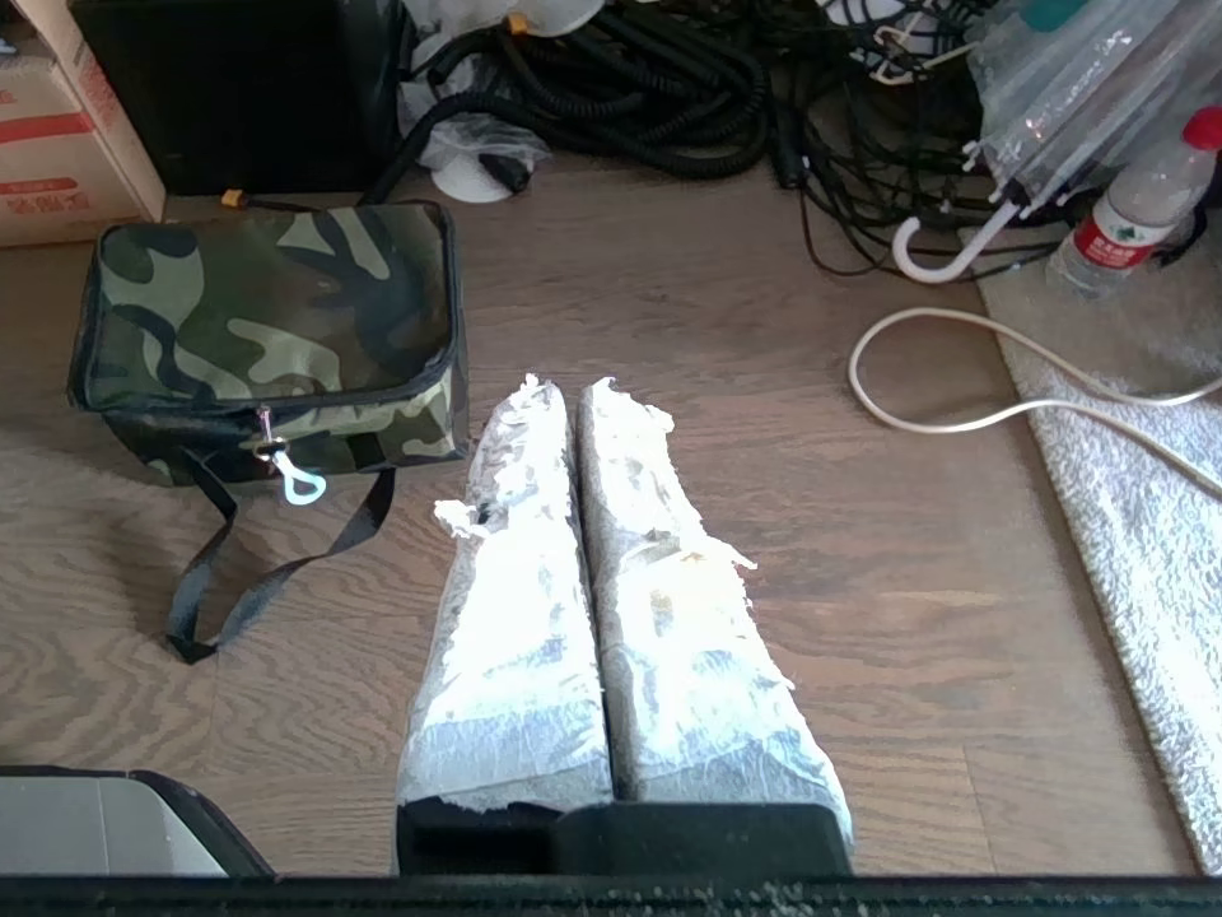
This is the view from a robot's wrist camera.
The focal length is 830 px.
[request] Please tell me how long the camouflage lid is. Use cm. Leave out the unit.
[reply] 30.7
[request] Can you tell how far the camouflage lid is from the camera? Use cm. Leave out the unit.
[reply] 67.7
